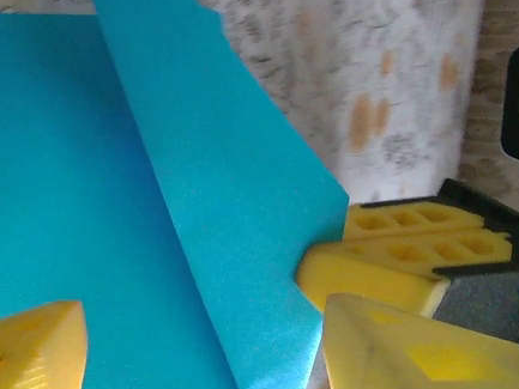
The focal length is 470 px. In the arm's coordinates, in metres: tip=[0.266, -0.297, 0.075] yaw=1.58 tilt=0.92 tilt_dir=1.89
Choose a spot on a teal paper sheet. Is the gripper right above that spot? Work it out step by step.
Teal paper sheet: at (200, 249)
Where the gripper would land: (39, 248)
Offset right in the picture ≈ 0.032 m
Offset up in the picture ≈ -0.003 m
Picture right, in the arm's axes = (cos(yaw), sin(yaw)) = (cos(1.58), sin(1.58)) = (-0.009, 1.000)
Picture up, in the arm's axes = (-sin(yaw), cos(yaw)) = (-1.000, -0.009)
Move = offset right * picture right + offset up * picture up = 0.032 * (-0.009, 1.000) + (-0.003) * (-1.000, -0.009) = (0.003, 0.032) m
New position = tip + move = (0.266, -0.297) + (0.003, 0.032) = (0.269, -0.265) m
Length of the move = sqrt(0.003^2 + 0.032^2) = 0.032 m
Lined up (within 0.02 m)? 0.032 >= 0.02, so no
